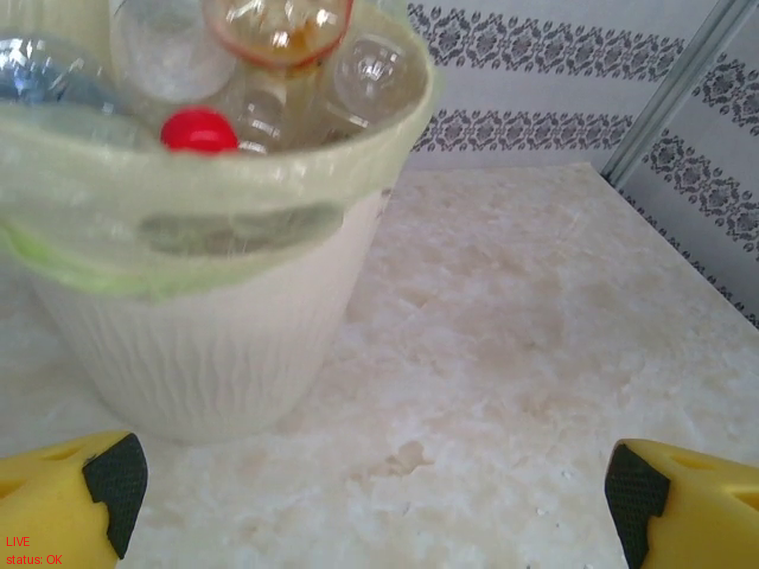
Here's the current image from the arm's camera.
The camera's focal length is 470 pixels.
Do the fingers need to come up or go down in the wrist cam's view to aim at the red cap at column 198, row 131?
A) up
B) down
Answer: A)
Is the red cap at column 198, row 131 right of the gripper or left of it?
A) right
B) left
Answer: B)
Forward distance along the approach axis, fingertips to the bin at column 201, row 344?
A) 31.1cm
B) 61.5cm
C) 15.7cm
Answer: C)
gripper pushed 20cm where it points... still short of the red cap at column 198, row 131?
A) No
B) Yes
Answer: A)
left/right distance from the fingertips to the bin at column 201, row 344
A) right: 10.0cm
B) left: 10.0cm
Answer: B)
